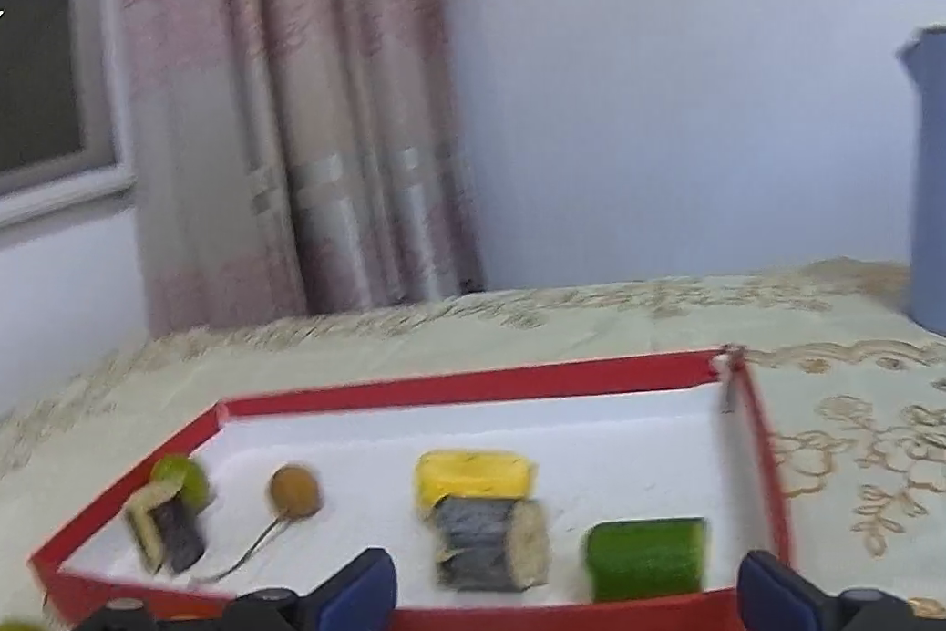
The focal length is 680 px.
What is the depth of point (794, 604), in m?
0.10
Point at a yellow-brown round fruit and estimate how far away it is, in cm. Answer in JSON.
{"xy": [295, 498], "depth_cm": 30.0}
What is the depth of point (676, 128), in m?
1.11
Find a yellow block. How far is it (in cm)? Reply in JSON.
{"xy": [442, 472], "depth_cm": 27.6}
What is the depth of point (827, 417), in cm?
34.2
